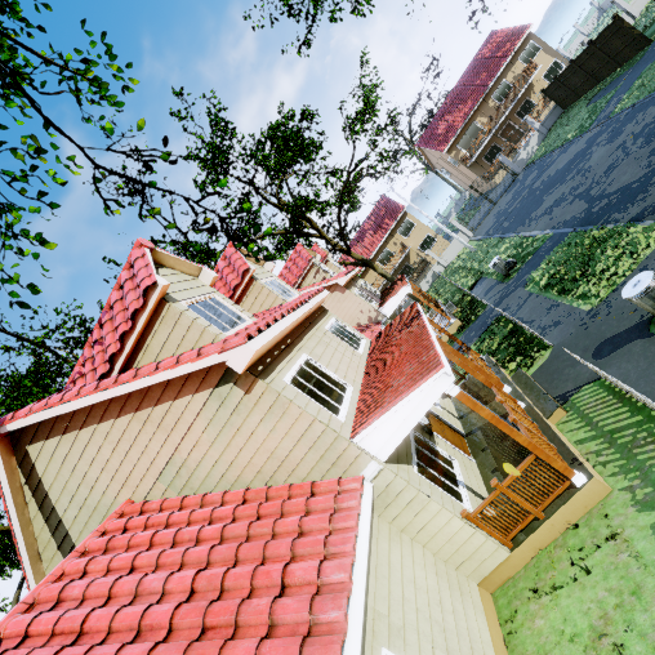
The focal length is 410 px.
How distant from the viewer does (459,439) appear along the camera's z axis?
11.3 meters

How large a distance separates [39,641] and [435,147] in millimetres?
51068

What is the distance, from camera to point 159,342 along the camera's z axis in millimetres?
7735

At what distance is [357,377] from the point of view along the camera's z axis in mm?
10376

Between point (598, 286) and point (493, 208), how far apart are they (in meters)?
28.7

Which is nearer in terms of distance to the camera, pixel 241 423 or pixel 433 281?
pixel 241 423

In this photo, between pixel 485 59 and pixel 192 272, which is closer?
pixel 192 272

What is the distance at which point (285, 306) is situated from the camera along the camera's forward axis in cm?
1115

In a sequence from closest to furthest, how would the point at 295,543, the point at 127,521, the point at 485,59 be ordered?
1. the point at 295,543
2. the point at 127,521
3. the point at 485,59

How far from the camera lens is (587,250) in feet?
45.4

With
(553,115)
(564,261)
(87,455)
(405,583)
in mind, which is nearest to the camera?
(405,583)

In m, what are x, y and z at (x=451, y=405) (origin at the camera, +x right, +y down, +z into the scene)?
(4.21, 2.69, 13.77)

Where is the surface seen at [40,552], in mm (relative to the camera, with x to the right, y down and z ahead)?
(-6225, 4900, 8595)

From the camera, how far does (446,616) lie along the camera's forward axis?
601 cm

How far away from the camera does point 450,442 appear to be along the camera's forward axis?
34.6 ft

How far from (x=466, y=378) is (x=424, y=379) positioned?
8398mm

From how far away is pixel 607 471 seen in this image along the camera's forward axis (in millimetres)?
6940

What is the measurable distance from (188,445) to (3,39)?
11.1 metres

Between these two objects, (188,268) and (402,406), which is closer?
(402,406)

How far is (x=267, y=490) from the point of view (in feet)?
23.6

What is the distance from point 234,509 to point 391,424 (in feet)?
9.97

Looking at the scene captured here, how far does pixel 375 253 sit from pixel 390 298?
29.0 meters

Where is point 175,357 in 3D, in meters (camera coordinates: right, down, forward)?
(-2.61, 0.55, 7.10)
